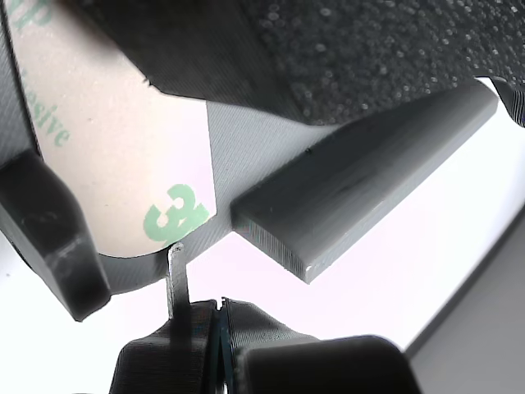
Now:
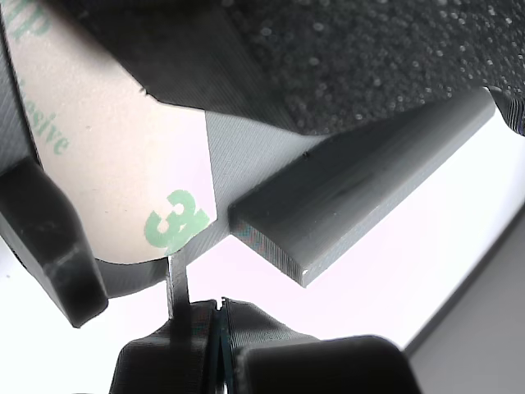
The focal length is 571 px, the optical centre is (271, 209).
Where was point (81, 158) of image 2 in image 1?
[83, 150]
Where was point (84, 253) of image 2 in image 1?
[86, 244]
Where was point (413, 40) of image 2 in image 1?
[420, 28]
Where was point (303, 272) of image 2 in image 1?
[307, 269]
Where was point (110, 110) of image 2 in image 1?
[112, 102]
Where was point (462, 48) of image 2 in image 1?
[467, 36]
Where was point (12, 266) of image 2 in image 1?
[12, 263]
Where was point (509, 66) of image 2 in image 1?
[514, 56]
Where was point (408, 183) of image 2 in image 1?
[411, 179]
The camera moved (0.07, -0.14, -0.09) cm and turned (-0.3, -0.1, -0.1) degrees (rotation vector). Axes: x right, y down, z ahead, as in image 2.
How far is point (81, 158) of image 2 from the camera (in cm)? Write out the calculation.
Match in image 1: (83, 150)
Lens distortion: too large to triangulate
Depth ≈ 8.0 cm
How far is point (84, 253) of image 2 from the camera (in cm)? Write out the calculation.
Match in image 1: (86, 244)
Lens distortion: too large to triangulate
Depth ≈ 6.3 cm
